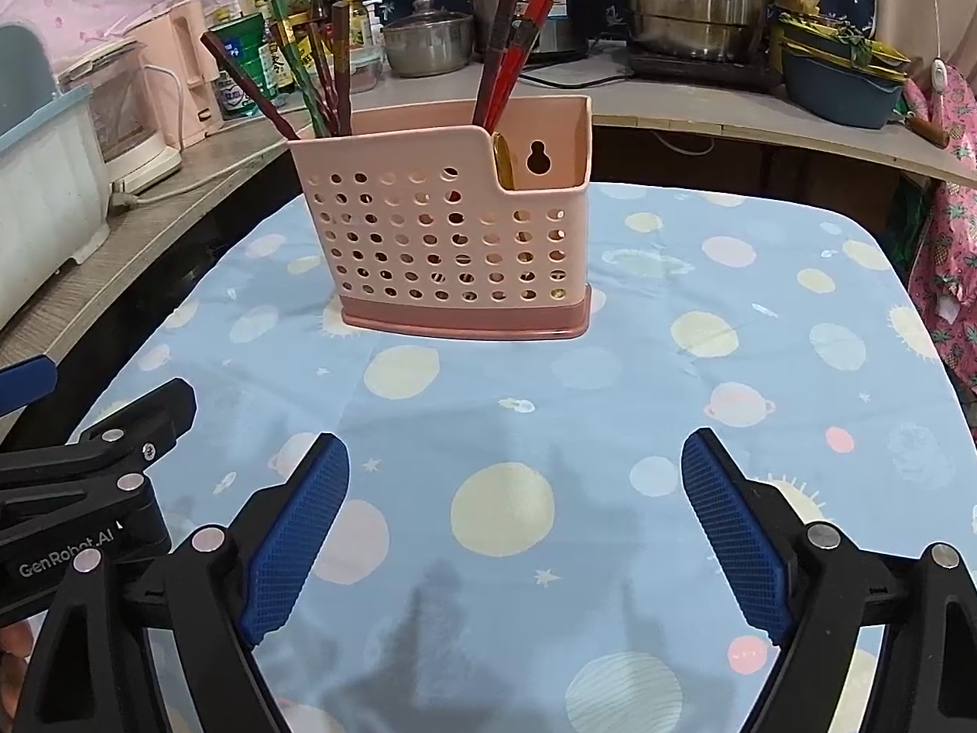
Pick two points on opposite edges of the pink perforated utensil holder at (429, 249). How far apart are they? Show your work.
True size ~ 15.8 cm
Opposite edges: (438, 103), (448, 337)
Apparent size = sqrt((448 - 438)**2 + (337 - 103)**2) = 234 px
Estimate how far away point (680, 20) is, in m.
0.660
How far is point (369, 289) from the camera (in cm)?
32.6
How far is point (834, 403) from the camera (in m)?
0.248
